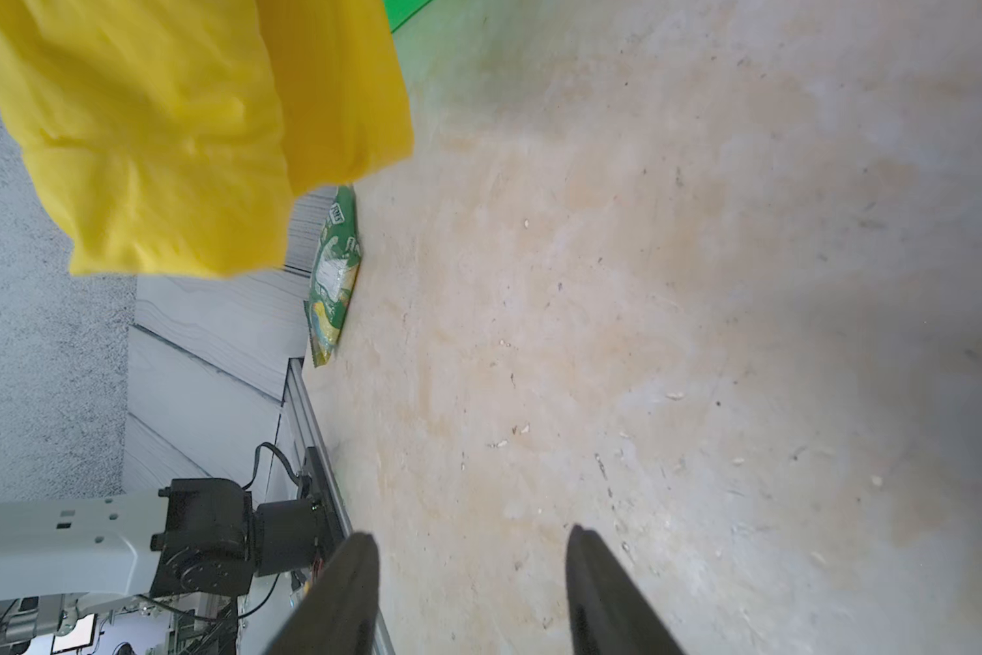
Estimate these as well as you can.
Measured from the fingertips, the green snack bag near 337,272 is 413 mm away.
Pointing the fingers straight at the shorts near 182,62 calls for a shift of 86 mm left and 84 mm up.
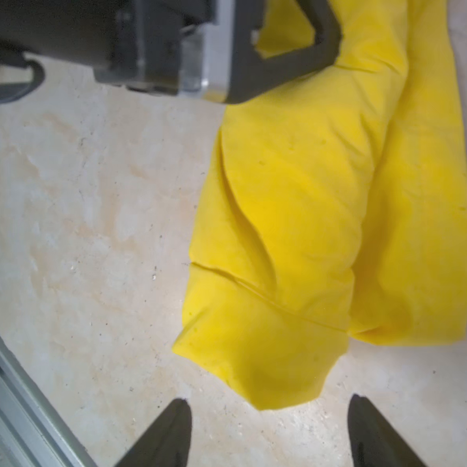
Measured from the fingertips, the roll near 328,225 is 68 mm away.
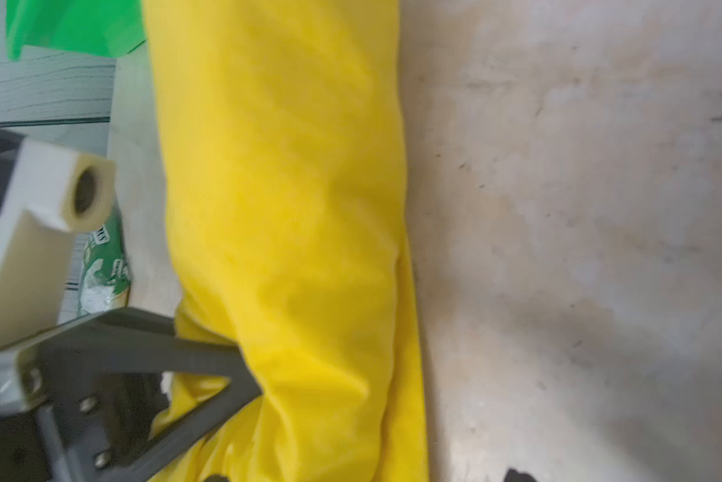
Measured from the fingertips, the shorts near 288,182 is 77 mm away.
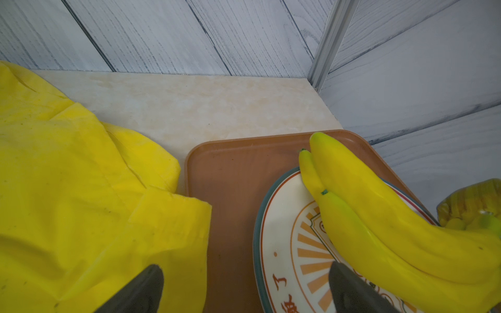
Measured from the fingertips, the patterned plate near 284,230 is 76 mm away.
